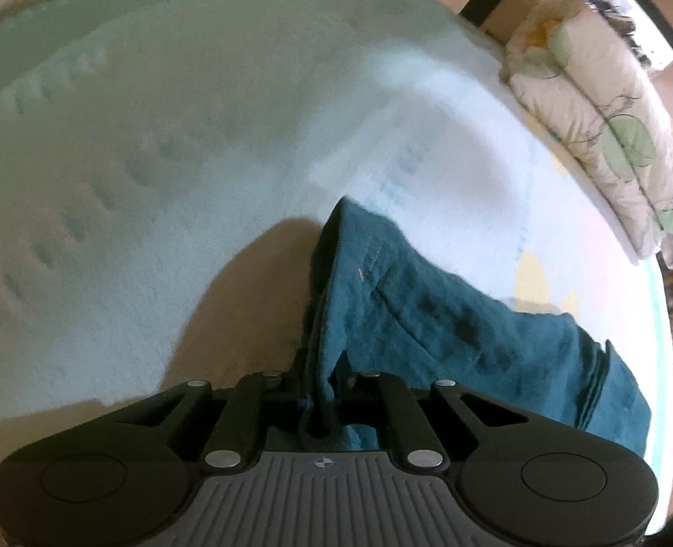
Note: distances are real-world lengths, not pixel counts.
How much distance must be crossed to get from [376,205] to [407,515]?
217 mm

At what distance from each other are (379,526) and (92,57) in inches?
12.60

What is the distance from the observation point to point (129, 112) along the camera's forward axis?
0.18 metres

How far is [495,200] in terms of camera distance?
330 millimetres

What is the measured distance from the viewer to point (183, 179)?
18.3 centimetres

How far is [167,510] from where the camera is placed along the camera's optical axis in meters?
0.04

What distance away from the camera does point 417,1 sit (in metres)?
0.58

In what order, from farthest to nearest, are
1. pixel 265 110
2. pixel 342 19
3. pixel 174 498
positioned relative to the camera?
1. pixel 342 19
2. pixel 265 110
3. pixel 174 498

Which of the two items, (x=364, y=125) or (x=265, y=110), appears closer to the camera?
(x=265, y=110)

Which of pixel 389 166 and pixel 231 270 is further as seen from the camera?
pixel 389 166

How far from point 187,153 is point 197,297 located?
9.5 cm

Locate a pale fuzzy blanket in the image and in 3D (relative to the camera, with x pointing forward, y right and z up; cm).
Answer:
(142, 203), at (16.6, -10.9, 4.0)

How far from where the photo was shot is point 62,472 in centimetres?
4.2

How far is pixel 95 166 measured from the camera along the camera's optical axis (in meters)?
0.16

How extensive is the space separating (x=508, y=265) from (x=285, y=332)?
231mm

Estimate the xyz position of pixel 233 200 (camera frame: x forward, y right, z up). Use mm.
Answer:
(193, -61, 44)

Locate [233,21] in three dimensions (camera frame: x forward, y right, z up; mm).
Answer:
(261, -101, 255)

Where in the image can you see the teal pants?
(440, 313)

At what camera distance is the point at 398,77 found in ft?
1.14
